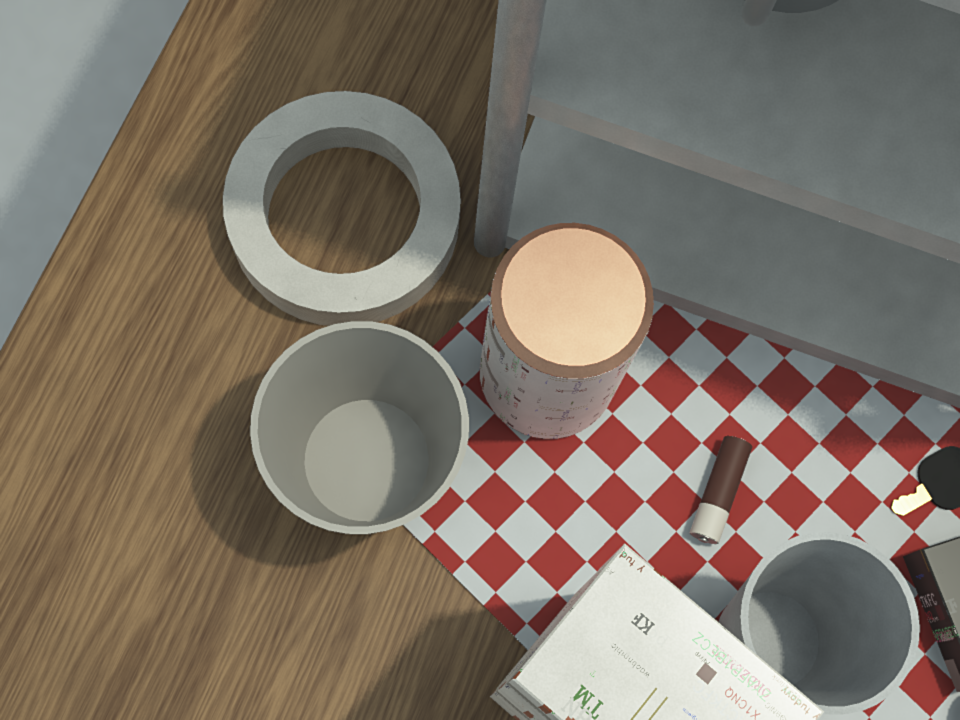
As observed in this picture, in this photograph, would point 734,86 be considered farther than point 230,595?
No

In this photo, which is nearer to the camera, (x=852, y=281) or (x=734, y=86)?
(x=734, y=86)

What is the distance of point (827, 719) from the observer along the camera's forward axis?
0.644 m

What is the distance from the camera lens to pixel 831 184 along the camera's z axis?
530 mm

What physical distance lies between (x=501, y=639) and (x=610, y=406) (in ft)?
0.402

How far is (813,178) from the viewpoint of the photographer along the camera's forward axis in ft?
1.741

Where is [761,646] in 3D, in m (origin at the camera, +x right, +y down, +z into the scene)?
(0.129, 0.132, 0.648)

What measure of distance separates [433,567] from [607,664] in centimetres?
18.7

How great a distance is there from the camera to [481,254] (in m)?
0.696

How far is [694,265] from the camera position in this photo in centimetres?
68.3

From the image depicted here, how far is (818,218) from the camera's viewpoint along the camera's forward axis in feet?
2.270

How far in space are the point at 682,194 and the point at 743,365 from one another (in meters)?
0.089

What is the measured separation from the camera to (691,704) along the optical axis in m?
0.480

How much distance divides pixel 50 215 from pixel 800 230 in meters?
0.868

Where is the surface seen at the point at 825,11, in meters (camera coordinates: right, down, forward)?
(0.135, -0.136, 0.550)

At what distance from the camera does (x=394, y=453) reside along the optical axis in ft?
2.181
